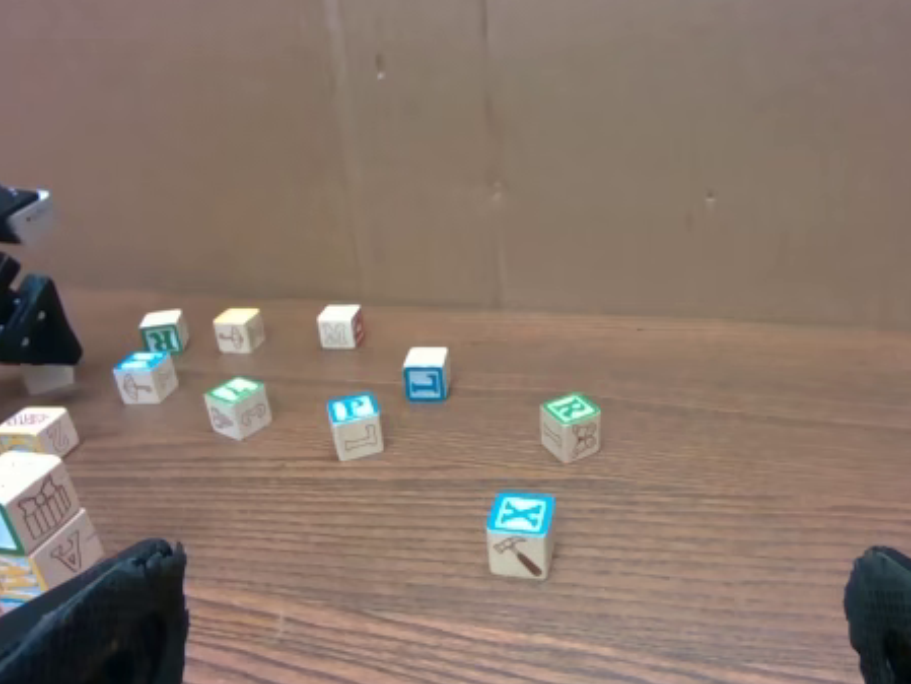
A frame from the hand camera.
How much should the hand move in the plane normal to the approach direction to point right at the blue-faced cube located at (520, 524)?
left by 8 millimeters; down by 148 millimeters
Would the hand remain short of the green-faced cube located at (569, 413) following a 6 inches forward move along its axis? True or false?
true
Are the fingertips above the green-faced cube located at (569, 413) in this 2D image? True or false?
false
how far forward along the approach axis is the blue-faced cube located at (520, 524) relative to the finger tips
184 millimeters
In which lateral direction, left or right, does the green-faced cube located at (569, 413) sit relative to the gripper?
right
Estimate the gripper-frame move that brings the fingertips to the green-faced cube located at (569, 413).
right by 20 millimeters; down by 146 millimeters; forward by 288 millimeters
